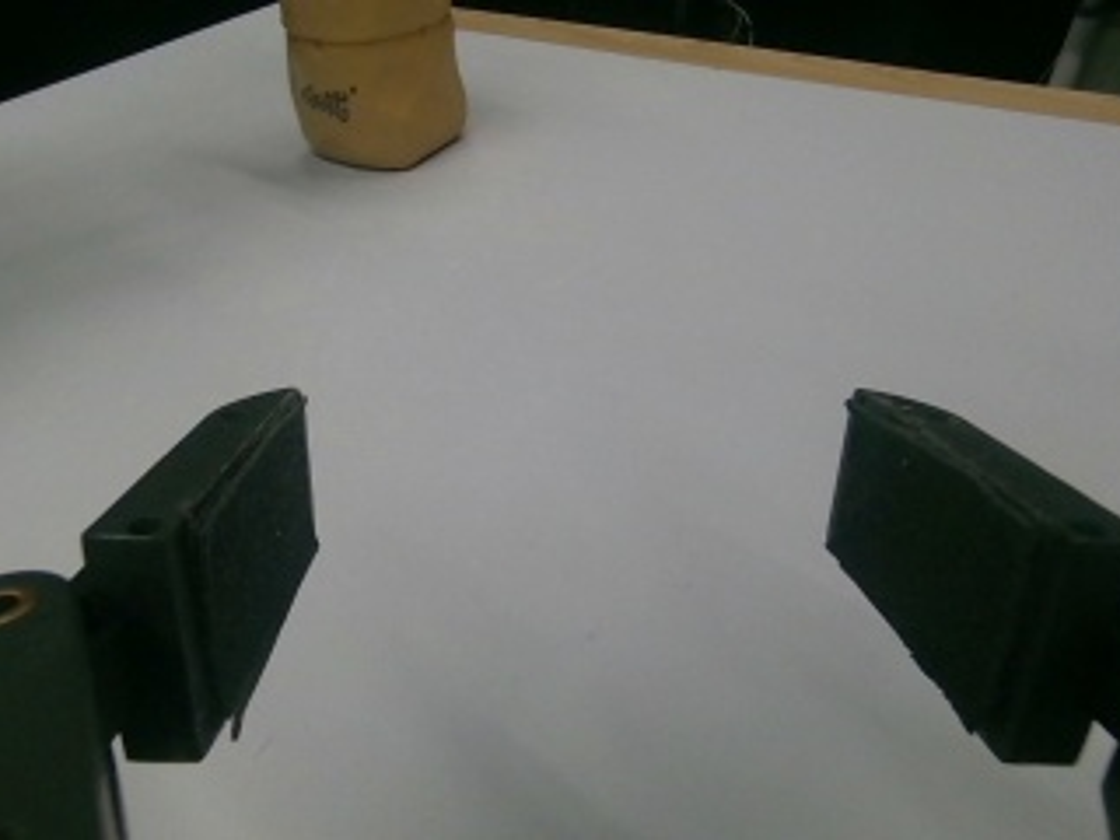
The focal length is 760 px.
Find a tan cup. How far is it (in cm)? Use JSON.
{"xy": [372, 61], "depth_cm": 32.3}
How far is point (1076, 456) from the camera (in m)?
0.188
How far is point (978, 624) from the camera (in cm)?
7.7
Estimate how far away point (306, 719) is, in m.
0.159
